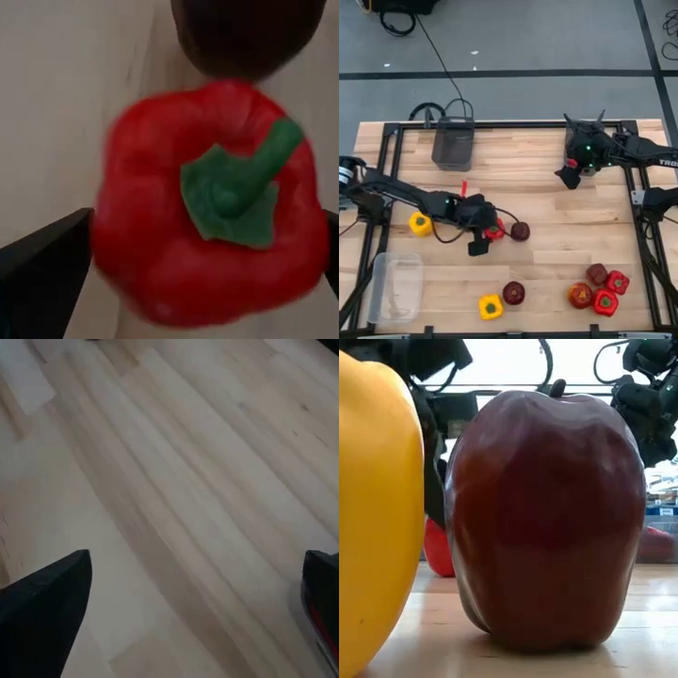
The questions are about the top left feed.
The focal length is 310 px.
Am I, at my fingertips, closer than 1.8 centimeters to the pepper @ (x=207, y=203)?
no
